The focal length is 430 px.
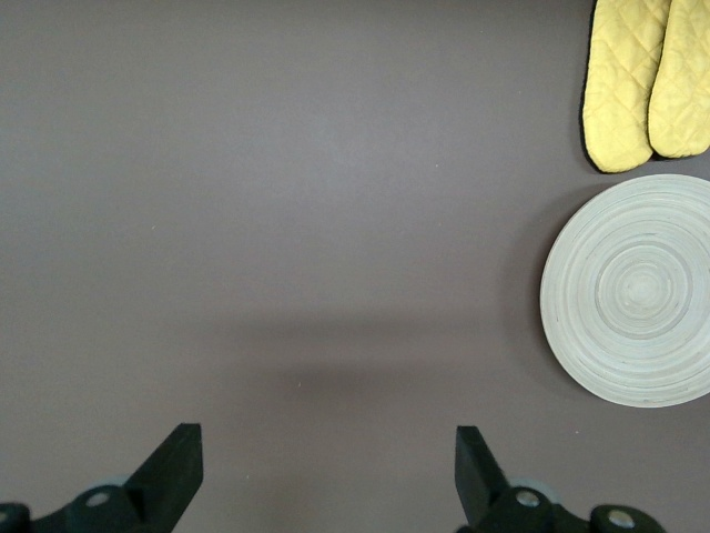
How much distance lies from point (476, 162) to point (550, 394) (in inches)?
12.96

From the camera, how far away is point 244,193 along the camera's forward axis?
54.9 cm

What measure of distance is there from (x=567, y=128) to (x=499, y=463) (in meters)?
0.458

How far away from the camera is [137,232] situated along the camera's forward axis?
0.554 metres

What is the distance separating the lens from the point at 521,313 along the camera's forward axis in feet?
1.876

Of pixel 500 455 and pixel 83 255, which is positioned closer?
pixel 83 255

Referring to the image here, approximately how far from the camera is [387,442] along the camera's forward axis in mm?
588

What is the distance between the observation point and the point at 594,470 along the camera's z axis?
59.7 cm

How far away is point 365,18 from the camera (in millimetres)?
527

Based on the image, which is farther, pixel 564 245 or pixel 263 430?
pixel 263 430

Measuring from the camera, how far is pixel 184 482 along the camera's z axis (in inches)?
5.34

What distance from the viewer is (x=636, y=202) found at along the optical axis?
0.535 meters

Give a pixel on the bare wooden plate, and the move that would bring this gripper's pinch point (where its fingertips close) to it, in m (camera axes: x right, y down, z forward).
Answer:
[634,295], offset (0.369, -0.030, 0.392)

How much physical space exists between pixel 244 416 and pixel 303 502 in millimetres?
147

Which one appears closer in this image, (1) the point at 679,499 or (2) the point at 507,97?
(2) the point at 507,97

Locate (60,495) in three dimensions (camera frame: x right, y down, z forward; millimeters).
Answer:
(-412, 310, 590)

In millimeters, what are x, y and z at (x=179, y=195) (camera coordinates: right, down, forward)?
(-230, -97, 549)

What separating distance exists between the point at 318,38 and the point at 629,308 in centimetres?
52.6
